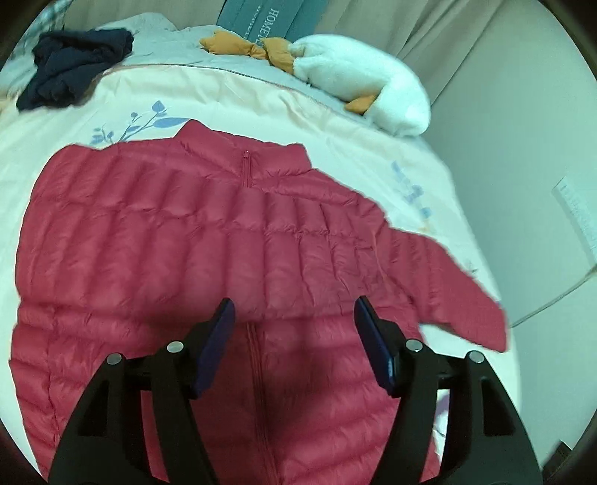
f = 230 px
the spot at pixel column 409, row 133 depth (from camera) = 596 millimeters
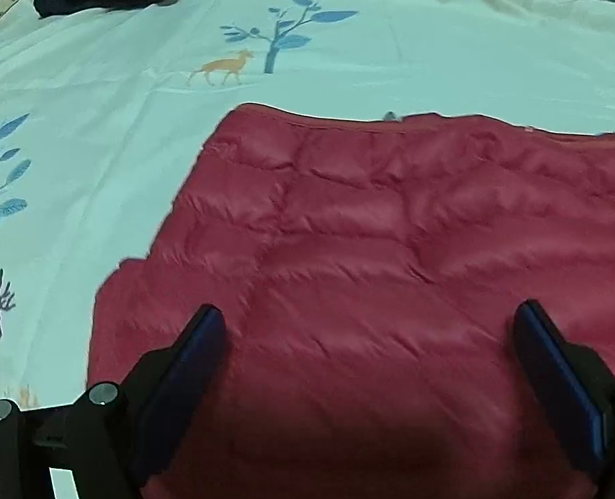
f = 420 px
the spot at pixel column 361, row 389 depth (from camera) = 118 millimeters
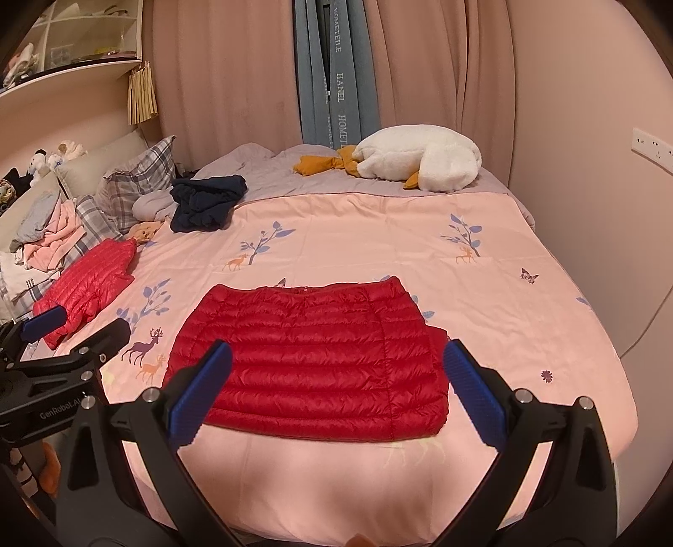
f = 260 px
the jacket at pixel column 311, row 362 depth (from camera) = 326 millimeters
